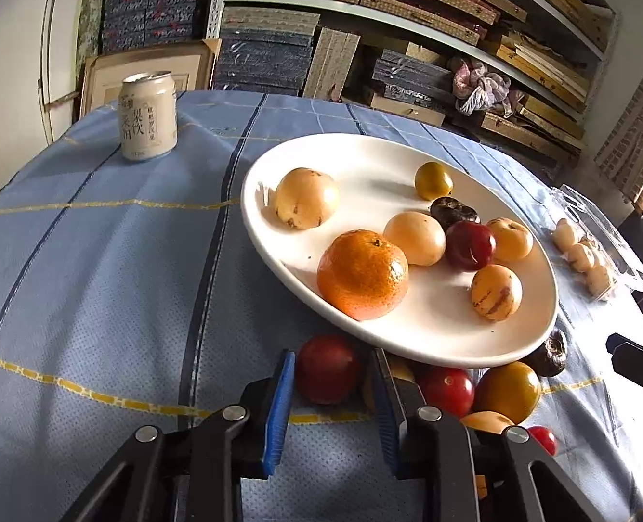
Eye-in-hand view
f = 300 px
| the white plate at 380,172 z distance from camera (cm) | 29 |
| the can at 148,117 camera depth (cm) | 23 |
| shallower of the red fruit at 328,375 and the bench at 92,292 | red fruit |
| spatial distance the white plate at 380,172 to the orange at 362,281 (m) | 0.19 |
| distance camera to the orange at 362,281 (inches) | 5 |
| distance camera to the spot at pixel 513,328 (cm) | 17 |
